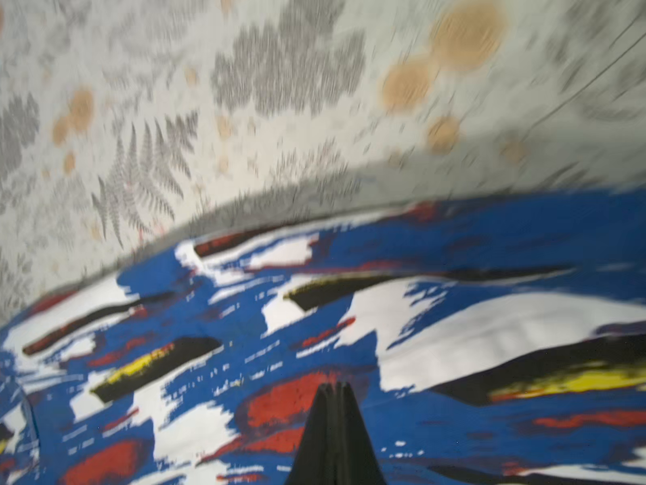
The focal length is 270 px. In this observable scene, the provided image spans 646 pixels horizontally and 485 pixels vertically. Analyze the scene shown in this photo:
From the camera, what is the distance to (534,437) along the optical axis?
14.5 cm

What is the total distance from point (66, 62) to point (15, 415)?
0.365m

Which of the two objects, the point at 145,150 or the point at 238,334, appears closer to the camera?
the point at 238,334

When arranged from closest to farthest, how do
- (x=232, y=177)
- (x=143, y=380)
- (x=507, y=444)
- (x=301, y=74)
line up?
(x=507, y=444), (x=301, y=74), (x=232, y=177), (x=143, y=380)

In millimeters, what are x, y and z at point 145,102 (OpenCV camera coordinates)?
(-169, -125, 266)

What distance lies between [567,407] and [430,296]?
0.086 meters

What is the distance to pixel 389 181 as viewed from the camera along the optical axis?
176 millimetres

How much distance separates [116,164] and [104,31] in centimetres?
13.2

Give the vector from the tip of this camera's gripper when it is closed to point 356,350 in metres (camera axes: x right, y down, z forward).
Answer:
(0.018, 0.016, 0.085)

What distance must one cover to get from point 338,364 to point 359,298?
4.6cm

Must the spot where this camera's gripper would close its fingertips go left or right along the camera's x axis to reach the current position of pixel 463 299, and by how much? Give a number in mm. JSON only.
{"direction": "right", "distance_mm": 76}

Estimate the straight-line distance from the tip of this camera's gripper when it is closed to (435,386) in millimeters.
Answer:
99

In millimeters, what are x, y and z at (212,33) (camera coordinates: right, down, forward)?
(-94, -166, 235)

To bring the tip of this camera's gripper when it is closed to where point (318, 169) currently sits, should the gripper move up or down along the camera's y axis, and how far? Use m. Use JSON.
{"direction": "up", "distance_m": 0.099}

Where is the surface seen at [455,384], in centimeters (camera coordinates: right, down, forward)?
(8.0, 7.9, 15.9)

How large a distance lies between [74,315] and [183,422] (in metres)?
0.129

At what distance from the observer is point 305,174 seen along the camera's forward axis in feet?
0.655

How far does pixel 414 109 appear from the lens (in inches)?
6.71

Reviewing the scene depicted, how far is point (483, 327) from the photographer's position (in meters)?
0.153

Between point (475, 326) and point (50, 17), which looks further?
point (50, 17)

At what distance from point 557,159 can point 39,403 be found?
0.489 metres

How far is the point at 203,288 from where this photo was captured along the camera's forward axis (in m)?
0.206

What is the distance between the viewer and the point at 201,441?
235mm

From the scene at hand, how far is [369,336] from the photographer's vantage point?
0.578 feet

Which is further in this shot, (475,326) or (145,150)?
(145,150)

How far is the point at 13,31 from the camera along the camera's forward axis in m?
0.359

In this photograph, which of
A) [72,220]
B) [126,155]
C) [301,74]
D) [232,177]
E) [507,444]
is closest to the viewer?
[507,444]
